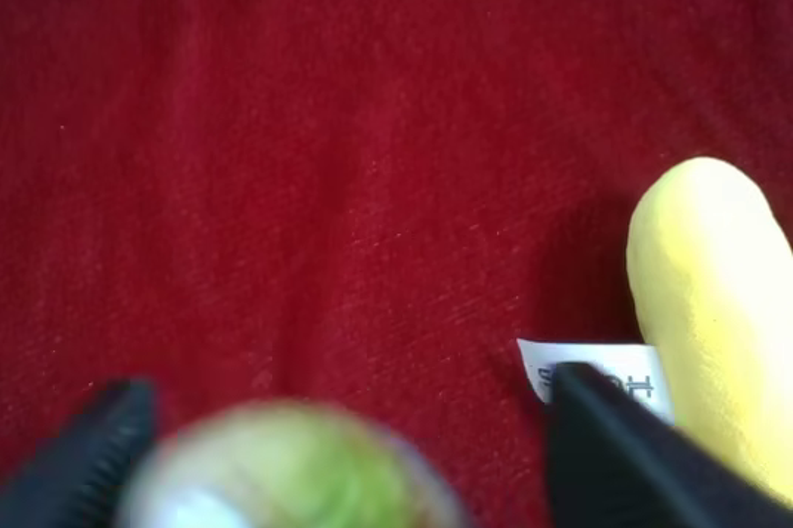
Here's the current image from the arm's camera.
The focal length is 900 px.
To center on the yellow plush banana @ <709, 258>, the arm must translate right.
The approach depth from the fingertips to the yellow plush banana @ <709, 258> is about 9 cm.
